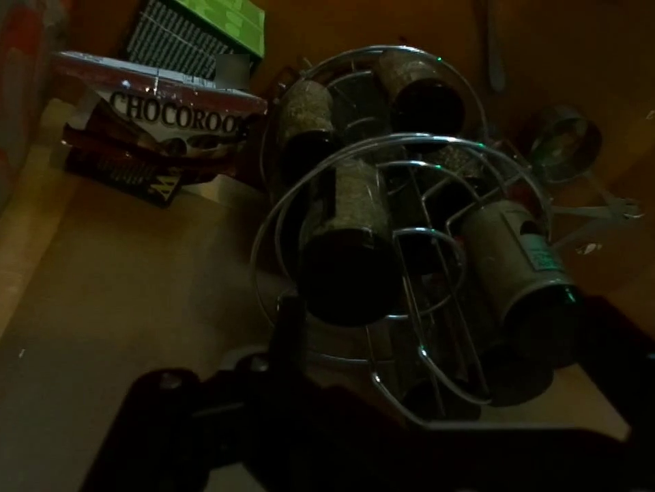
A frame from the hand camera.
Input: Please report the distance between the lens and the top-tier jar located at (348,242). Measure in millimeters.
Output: Approximately 206 mm
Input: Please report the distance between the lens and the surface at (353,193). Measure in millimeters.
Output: Approximately 233 mm
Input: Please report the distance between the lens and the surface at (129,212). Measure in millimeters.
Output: Approximately 341 mm
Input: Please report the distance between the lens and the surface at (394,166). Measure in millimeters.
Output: Approximately 278 mm
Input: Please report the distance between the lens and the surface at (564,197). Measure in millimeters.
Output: Approximately 454 mm
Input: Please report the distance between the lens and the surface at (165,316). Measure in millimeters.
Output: Approximately 306 mm
